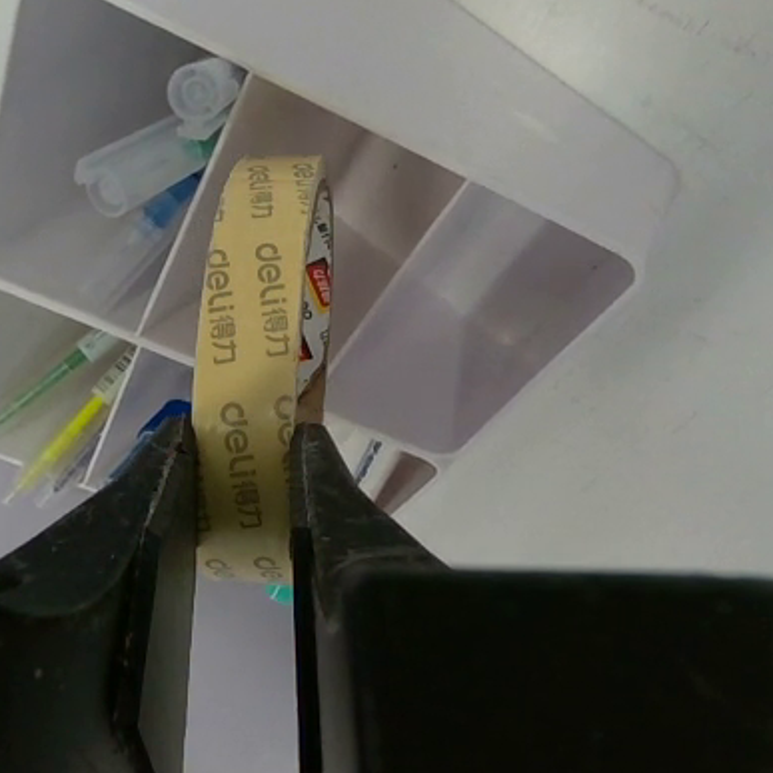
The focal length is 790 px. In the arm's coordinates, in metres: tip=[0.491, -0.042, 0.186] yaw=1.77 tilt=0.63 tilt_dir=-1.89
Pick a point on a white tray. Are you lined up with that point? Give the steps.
White tray: at (454, 106)
Spot straight below the gripper: (529, 173)
Error right in the picture ≈ -0.003 m
Error up in the picture ≈ 0.039 m
Picture right, in the arm's axes = (cos(yaw), sin(yaw)) = (cos(1.77), sin(1.77)) = (-0.198, 0.980)
Picture up, in the arm's axes = (-sin(yaw), cos(yaw)) = (-0.980, -0.198)
Move = error right × picture right + error up × picture up = -0.003 × (-0.198, 0.980) + 0.039 × (-0.980, -0.198) = (-0.038, -0.011) m
Goal = tip + move = (0.491, -0.042) + (-0.038, -0.011) = (0.453, -0.053) m
Length of the move = √((-0.038)² + (-0.011)²) = 0.040 m
Lined up (within 0.02 m)? 0.040 ≥ 0.02, so no
